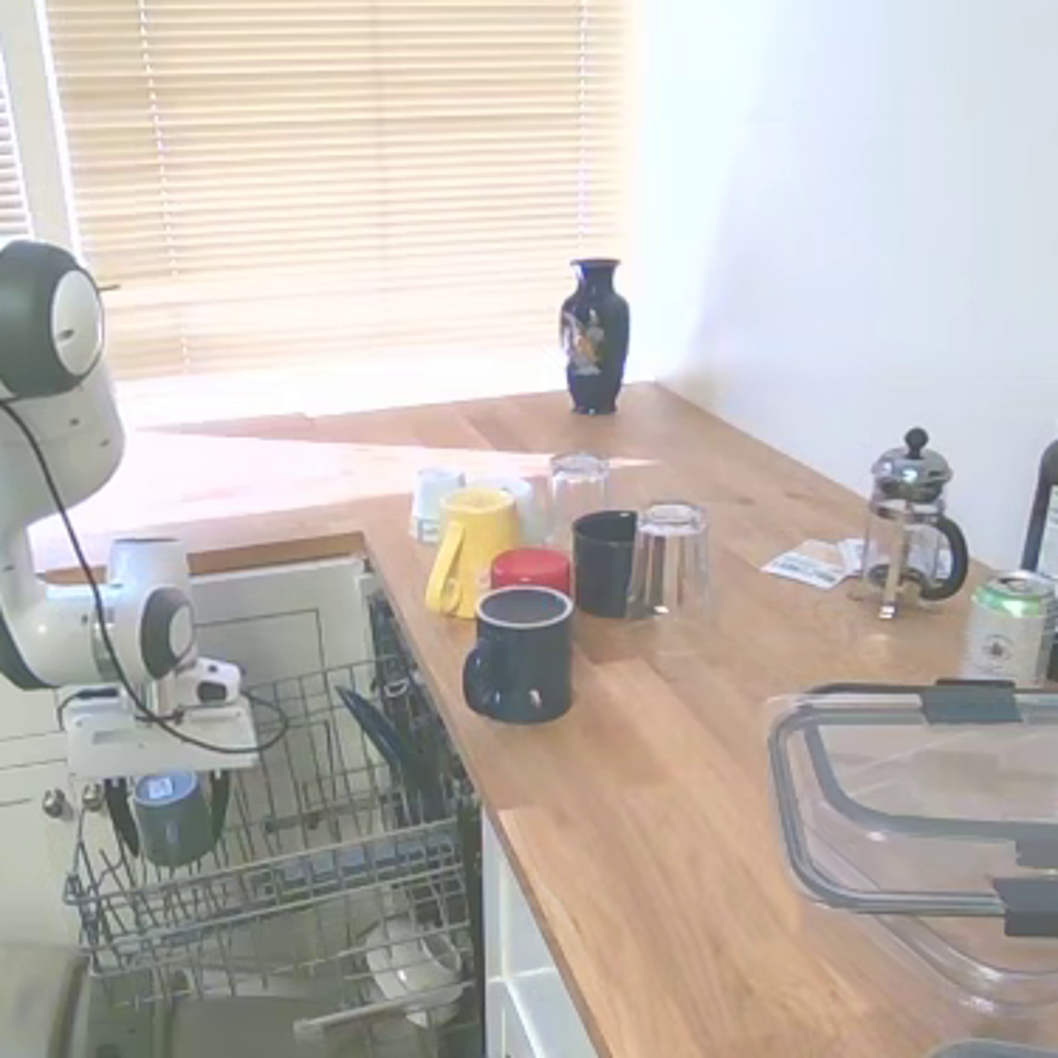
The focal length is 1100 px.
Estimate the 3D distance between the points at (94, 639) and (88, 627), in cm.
1.2
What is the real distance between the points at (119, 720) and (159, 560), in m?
0.186
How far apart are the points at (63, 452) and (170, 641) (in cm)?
24.2
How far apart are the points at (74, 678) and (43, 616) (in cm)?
6.6
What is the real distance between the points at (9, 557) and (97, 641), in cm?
11.1
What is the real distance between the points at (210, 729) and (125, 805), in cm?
12.6
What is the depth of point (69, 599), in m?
1.036
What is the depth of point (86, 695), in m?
1.160
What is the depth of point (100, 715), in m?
1.153
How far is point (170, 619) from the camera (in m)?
1.040
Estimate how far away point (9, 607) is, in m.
1.006
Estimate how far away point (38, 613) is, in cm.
102.7
